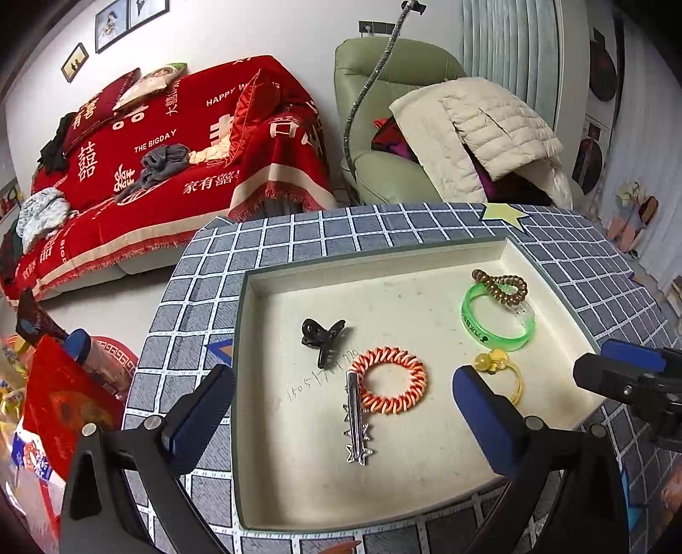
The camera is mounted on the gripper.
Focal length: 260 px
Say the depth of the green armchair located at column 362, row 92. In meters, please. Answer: 0.576 m
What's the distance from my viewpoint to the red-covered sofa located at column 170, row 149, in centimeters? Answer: 93.6 cm
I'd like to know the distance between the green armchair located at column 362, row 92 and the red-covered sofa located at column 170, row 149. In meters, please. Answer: 0.975 m
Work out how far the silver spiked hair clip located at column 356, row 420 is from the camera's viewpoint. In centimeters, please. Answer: 15.6 cm
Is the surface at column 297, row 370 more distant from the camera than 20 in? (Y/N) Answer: N
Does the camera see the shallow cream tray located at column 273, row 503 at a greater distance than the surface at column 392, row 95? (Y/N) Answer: N
